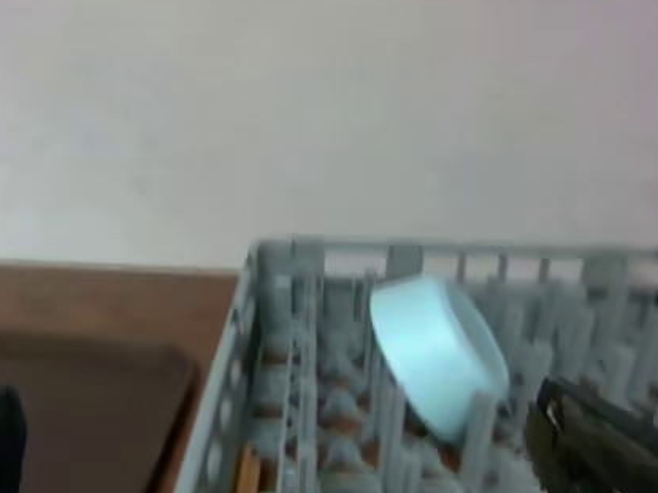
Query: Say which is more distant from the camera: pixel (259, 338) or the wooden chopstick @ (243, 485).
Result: Pixel (259, 338).
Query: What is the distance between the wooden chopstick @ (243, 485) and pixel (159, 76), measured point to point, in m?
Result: About 0.445 m.
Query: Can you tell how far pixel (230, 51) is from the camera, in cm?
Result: About 55.9 cm.
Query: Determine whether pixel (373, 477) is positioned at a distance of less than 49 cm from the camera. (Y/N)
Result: Y.
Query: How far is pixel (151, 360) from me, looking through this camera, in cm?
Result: About 46.7 cm.
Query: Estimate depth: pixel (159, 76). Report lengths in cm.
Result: About 56.7 cm.
